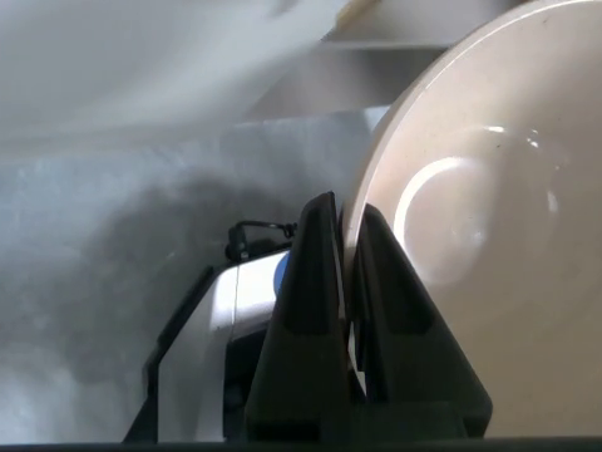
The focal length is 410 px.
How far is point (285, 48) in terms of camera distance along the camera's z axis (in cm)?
32.2

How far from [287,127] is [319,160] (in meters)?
0.10

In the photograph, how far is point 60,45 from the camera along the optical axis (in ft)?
0.78

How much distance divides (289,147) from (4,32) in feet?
2.12

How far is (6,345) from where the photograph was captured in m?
0.63

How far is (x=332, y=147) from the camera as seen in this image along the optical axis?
884mm

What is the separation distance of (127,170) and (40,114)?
357 mm

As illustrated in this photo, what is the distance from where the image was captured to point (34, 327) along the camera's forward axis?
2.109 feet

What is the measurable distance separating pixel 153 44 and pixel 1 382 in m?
0.62

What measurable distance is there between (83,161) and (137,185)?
3.50 inches

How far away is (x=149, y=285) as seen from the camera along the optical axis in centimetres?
72.1

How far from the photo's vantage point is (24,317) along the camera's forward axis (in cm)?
63.6

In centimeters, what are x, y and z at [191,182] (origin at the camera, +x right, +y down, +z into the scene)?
(-20.0, -7.8, 75.0)

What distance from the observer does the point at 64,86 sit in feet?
0.98

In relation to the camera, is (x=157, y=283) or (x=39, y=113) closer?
(x=39, y=113)

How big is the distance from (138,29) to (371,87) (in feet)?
1.91

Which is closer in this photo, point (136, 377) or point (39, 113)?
point (39, 113)

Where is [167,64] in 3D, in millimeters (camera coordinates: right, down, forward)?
(-98, -118, 302)

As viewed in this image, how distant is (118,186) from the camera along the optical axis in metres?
0.69

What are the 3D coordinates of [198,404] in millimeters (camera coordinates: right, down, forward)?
(-136, 238, 542)

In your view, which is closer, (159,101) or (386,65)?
(159,101)
